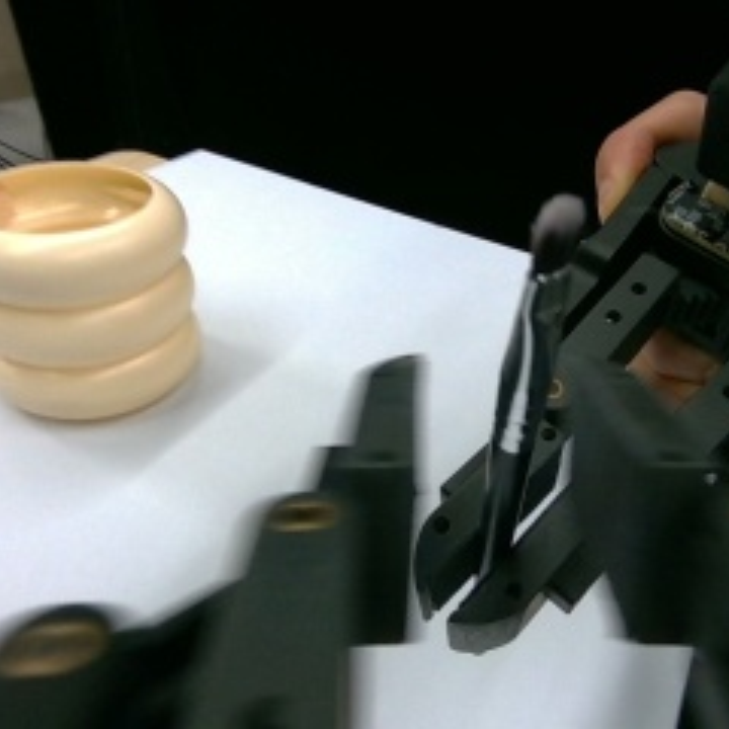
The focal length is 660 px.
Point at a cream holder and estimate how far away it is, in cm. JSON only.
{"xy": [62, 235], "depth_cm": 26.9}
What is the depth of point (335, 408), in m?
0.35
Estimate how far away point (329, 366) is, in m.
0.38
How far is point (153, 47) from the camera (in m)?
1.08
